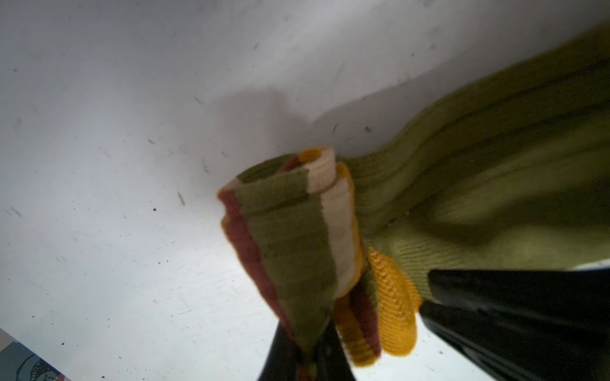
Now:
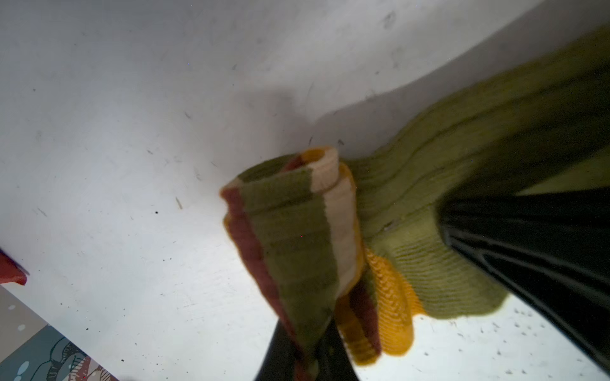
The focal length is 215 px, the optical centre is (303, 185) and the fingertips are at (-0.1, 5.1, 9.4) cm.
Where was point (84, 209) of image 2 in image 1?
[68, 207]
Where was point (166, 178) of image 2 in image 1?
[168, 171]
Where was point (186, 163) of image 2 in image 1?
[191, 154]
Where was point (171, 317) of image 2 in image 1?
[163, 326]
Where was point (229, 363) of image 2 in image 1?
[227, 374]
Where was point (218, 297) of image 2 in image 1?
[219, 301]
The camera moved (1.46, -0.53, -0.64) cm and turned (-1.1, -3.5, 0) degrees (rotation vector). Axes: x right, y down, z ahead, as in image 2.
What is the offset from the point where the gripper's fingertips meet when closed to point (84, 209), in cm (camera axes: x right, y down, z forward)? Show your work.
Same point in image 1: (68, 207)
Lens distortion: small
Corrected for the turn = (68, 207) rotated by (1.1, 3.5, 0) degrees = (95, 202)
Shift in x = 95 - 84 = 11 px
Pixels from centre = 95 - 303 = -208 px
Depth = (focal length · move right - pixels from centre · move ahead) / shift = (215 · 1.46 - (-208) · (-0.64)) / 11 = (313.9 - 133.12) / 11 = 180.78 / 11 = 16.4 cm
Right of the camera ≈ -16.9 cm
Down from the camera ≈ 1.7 cm
Offset = (right, down, depth) - fingertips = (-16.9, 1.7, 16.4) - (-0.1, 5.1, 9.4) = (-16.8, -3.4, 7.0) cm
Would closing now pinch that exact spot? no
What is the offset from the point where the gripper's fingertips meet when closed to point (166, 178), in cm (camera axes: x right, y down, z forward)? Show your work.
Same point in image 1: (168, 171)
Lens distortion: small
Corrected for the turn = (168, 171) rotated by (1.1, 3.5, 0) degrees = (185, 167)
Shift in x = 185 - 166 = 19 px
Pixels from centre = 185 - 303 = -118 px
Depth = (focal length · move right - pixels from centre · move ahead) / shift = (215 · 1.46 - (-118) · (-0.64)) / 19 = (313.9 - 75.52) / 19 = 238.38 / 19 = 12.5 cm
Right of the camera = (x - centre x) · depth / focal length = (166 - 303) · 12.5 / 215 = -8.0 cm
Down from the camera = (y - centre y) · depth / focal length = (178 - 185) · 12.5 / 215 = -0.4 cm
Offset = (right, down, depth) - fingertips = (-8.0, -0.4, 12.5) - (-0.1, 5.1, 9.4) = (-7.9, -5.5, 3.1) cm
Would closing now pinch that exact spot? no
